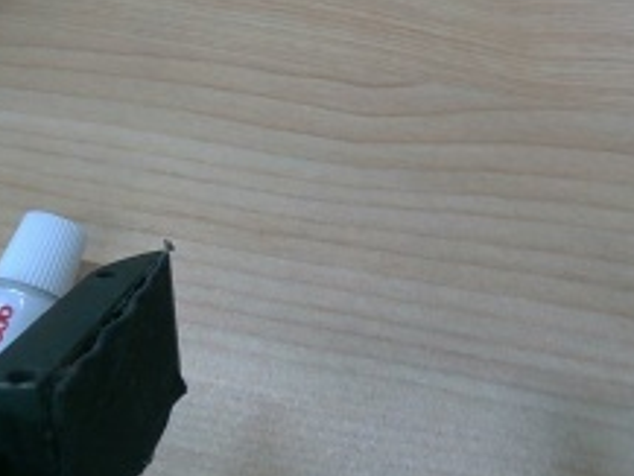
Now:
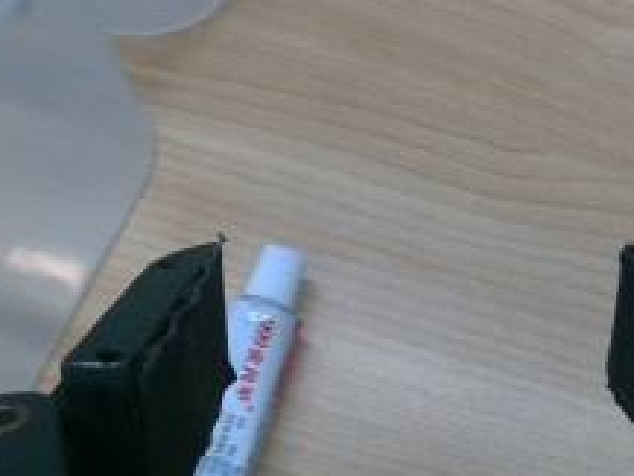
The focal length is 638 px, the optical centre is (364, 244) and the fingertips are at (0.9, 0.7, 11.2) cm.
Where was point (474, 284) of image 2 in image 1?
[329, 249]
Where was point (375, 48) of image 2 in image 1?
out of view
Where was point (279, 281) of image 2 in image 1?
[35, 260]
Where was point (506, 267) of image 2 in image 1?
[372, 223]
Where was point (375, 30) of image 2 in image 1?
out of view
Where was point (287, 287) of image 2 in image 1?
[48, 266]
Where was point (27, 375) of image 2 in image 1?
out of view
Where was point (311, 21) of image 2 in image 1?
out of view
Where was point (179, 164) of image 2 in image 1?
out of view
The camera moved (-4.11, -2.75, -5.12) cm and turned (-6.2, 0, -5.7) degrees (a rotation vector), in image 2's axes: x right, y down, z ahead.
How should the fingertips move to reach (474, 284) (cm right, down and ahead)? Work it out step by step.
In image 1: (329, 249)
Lens distortion: small
With the camera's turn undone = (329, 249) rotated by (6.2, 0, 5.7) degrees = (332, 176)
Disparity in x = 332 − 474 = -142 px
Pixels from centre = 332 − 364 = -32 px
Depth = (focal length × move right − pixels from centre × move ahead) ÷ disparity = (638 × (-4.11) − (-32) × (-5.12)) ÷ (-142) = (-2622.18 − 163.84) ÷ (-142) = -2786.02 ÷ (-142) = 19.6 cm
Right of the camera = (x − centre x) × depth ÷ focal length = (474 − 364) × 19.6 ÷ 638 = 3.4 cm
Down from the camera = (y − centre y) × depth ÷ focal length = (284 − 244) × 19.6 ÷ 638 = 1.2 cm
Offset = (right, down, depth) − fingertips = (3.4, 1.2, 19.6) − (0.9, 0.7, 11.2) = (2.5, 0.5, 8.4) cm
Between the fingers? no
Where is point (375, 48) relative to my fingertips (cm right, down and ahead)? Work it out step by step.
In image 1: out of view, so can't triangulate
Depth by eye ≈ 23.2 cm
Right of the camera = (x − centre x) × depth ÷ focal length = (375 − 364) × 23.2 ÷ 638 = 0.4 cm
Down from the camera = (y − centre y) × depth ÷ focal length = (48 − 244) × 23.2 ÷ 638 = -7.1 cm
Offset = (right, down, depth) − fingertips = (0.4, -7.1, 23.2) − (0.9, 0.7, 11.2) = (-0.5, -7.8, 12.0) cm
Between the fingers? no
